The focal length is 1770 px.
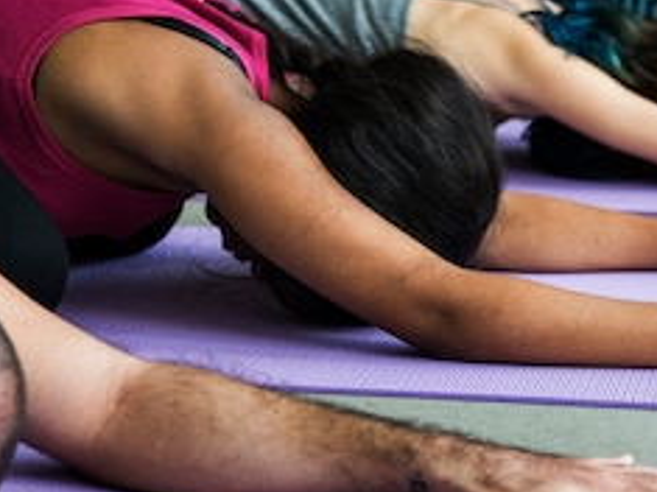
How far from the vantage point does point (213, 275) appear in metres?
3.02

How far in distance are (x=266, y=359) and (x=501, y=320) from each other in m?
0.36

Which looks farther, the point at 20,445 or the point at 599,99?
the point at 599,99

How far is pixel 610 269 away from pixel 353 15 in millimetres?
665

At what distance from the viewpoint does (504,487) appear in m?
1.88

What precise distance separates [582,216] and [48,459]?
1.19m

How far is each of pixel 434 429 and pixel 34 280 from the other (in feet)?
2.59

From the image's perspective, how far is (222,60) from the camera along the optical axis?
93.6 inches

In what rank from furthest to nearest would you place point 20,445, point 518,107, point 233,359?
1. point 518,107
2. point 233,359
3. point 20,445

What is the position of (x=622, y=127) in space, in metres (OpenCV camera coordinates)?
(0.54, -0.22, 3.27)

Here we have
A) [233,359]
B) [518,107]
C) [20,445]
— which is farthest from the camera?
[518,107]

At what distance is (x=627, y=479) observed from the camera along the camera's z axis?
6.28 ft

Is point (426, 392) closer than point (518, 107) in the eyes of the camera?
Yes

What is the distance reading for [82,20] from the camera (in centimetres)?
238

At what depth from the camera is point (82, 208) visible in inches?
103

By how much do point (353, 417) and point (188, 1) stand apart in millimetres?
795

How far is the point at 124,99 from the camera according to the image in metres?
2.33

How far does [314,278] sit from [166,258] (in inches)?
35.5

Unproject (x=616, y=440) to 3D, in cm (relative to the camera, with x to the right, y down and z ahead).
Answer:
(36, 25, 222)

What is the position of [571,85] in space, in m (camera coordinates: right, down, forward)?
(0.44, -0.29, 3.20)

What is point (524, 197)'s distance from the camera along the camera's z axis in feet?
9.87

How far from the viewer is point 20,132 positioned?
2464 mm
